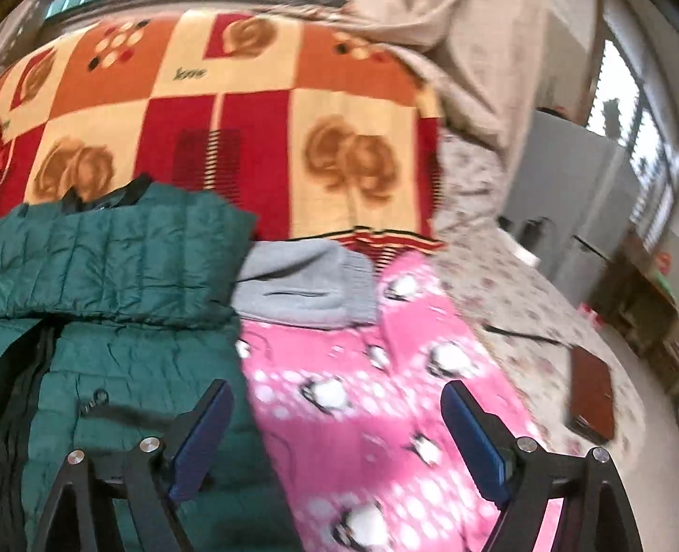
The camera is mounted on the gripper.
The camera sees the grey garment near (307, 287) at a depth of 408 millimeters.
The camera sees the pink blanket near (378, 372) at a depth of 329 millimeters.
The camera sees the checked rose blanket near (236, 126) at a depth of 422 millimeters.
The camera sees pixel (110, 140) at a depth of 345 millimeters.
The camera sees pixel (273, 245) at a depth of 414 millimeters.
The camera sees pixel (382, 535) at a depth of 154 millimeters.
